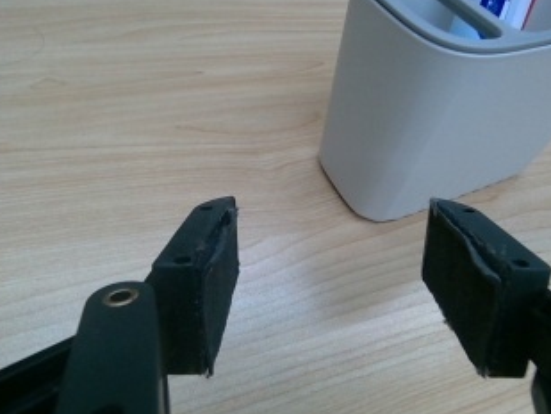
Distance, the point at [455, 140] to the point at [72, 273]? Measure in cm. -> 19.1 centimetres
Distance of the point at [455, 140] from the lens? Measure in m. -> 0.174 metres
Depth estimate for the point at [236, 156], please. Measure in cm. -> 24.5 centimetres
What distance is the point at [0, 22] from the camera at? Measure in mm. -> 305 millimetres
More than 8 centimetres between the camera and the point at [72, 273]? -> yes
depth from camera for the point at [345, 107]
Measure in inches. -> 7.6 inches
